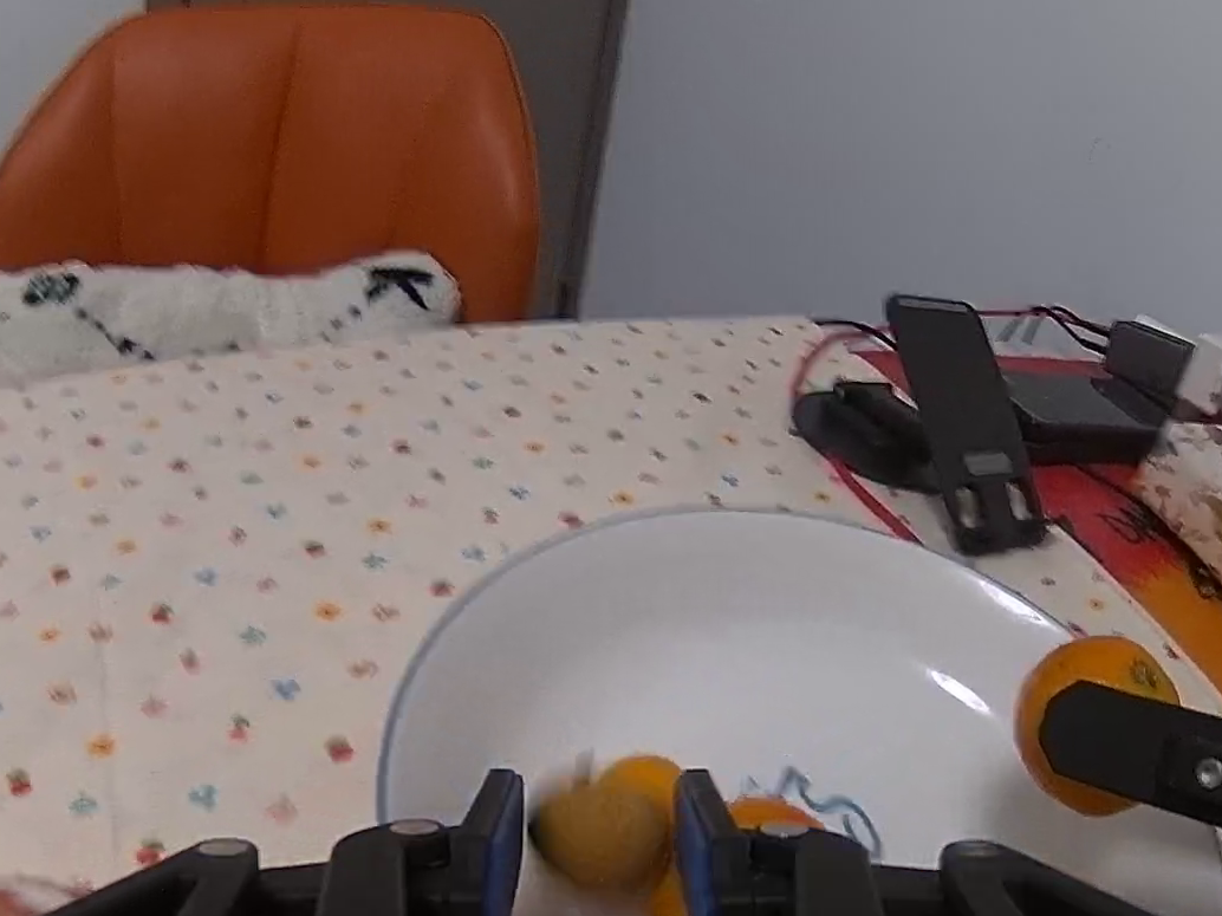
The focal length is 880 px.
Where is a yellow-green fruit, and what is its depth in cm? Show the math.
Location: (605, 835)
Edges: (586, 887), (617, 786)
Size in pixels = sqrt((617 - 586)^2 + (887 - 786)^2) = 106 px
Real size ≈ 2.2 cm
Distance from the camera = focal length * real size / size in pixels = 880 * 2.2 / 106 = 18.3 cm
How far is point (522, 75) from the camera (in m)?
1.450
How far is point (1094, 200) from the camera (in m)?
0.753
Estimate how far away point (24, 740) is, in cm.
19.6
